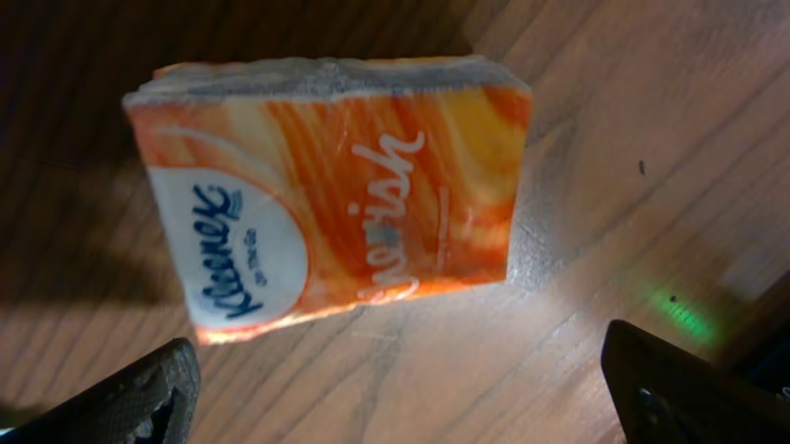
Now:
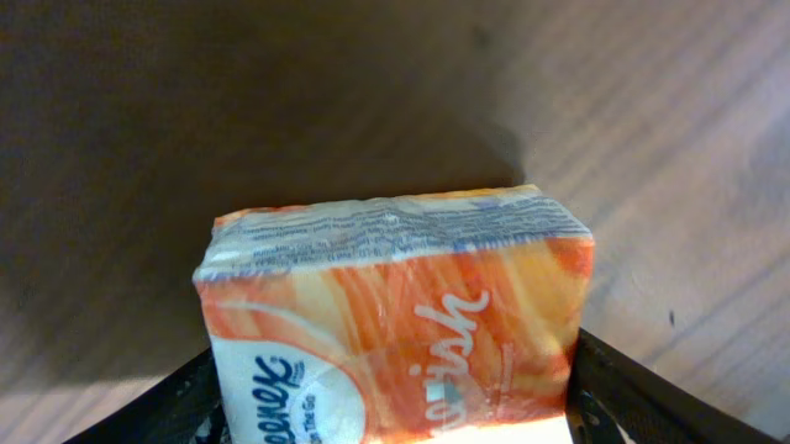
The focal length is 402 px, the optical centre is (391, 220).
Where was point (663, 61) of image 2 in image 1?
out of view
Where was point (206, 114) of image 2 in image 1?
out of view
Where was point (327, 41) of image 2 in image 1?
out of view
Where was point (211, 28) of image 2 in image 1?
out of view
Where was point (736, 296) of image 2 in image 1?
[709, 139]
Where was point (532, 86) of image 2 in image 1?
out of view
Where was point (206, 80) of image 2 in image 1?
out of view
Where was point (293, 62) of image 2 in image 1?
out of view
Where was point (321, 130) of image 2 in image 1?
out of view
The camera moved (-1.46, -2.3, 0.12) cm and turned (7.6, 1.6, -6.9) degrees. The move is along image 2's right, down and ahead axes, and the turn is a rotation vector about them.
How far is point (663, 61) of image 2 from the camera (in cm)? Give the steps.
Same point in image 1: out of view, so can't triangulate
Estimated depth ≈ 9.7 cm
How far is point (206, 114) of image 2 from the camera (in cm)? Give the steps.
Same point in image 1: out of view, so can't triangulate
Estimated depth ≈ 7.9 cm
